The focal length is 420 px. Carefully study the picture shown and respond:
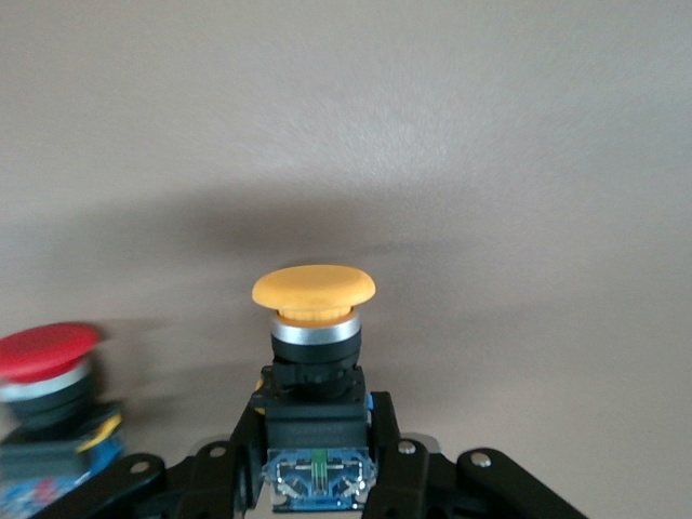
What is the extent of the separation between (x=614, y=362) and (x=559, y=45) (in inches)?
5.93

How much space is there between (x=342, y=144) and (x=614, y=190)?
4.96 inches

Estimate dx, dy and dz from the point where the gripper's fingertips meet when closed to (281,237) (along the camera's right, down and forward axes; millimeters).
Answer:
(-19, -70, 20)

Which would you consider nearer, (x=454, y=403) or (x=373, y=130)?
(x=373, y=130)

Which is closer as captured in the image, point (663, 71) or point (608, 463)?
point (663, 71)

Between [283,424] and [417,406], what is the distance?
8.9 cm

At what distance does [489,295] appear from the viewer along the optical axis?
0.195 metres

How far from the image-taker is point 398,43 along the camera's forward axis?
0.565ft

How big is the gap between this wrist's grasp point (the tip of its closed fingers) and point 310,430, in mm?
30

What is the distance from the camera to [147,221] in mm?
179

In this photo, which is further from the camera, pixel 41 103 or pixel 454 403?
pixel 454 403

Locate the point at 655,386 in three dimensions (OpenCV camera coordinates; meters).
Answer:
(0.155, 0.063, 0.209)

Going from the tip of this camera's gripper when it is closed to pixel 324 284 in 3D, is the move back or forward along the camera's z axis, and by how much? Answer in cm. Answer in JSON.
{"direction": "back", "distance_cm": 2.4}

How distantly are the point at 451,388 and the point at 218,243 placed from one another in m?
0.129

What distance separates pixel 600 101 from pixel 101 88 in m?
0.211

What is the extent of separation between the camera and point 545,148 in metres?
0.184

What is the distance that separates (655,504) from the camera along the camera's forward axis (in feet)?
0.726

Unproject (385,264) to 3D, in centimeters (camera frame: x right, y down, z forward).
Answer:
(1.7, 0.1, 18.9)

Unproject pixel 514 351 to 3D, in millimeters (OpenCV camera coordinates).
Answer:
(80, 44, 201)

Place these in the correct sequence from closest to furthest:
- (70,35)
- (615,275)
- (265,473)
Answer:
(265,473)
(70,35)
(615,275)

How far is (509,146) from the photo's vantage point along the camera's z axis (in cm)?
18.3

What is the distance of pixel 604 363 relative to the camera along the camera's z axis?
0.205m

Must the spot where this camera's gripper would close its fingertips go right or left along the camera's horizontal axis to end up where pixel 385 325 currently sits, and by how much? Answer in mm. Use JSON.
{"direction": "right", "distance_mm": 28}

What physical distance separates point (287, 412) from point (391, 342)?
75mm

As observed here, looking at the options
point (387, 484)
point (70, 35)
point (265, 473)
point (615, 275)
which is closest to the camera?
point (387, 484)

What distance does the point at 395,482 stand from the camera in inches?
3.79

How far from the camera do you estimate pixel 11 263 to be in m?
0.179
